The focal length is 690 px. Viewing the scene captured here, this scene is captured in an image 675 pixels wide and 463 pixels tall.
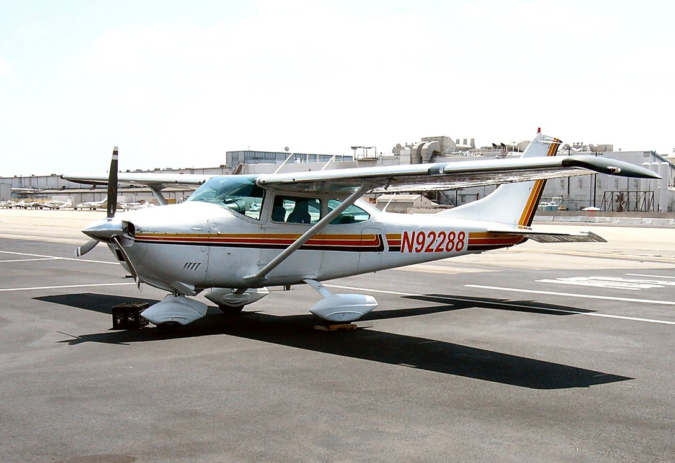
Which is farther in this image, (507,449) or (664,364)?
(664,364)

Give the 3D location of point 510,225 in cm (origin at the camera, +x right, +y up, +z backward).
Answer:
(363, 12, -1455)

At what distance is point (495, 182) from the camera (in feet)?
35.8

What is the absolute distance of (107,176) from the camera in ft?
50.1

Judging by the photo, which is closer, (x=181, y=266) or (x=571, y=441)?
(x=571, y=441)

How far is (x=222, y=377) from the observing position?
7980mm

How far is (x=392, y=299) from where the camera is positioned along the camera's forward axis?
15257 mm

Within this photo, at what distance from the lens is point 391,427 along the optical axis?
6.12m

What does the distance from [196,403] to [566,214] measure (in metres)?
68.0

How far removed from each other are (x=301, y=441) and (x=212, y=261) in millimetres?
5410

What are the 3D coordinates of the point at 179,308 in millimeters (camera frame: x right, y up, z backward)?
(-2423, -1188, -10643)

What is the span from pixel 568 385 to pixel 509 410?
4.51ft

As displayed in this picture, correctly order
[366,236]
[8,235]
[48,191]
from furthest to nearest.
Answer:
1. [8,235]
2. [48,191]
3. [366,236]

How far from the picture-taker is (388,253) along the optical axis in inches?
497

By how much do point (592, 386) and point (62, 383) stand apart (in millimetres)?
5828

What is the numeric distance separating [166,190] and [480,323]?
11236 mm

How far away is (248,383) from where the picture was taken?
7698 mm

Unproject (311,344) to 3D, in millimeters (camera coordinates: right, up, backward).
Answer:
(-377, -1634, -10056)

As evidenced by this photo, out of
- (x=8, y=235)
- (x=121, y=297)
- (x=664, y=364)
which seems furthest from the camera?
(x=8, y=235)

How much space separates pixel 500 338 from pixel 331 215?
3205 mm

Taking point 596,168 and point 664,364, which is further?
point 664,364

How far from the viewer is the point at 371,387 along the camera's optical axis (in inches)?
299

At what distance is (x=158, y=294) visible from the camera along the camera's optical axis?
1536cm
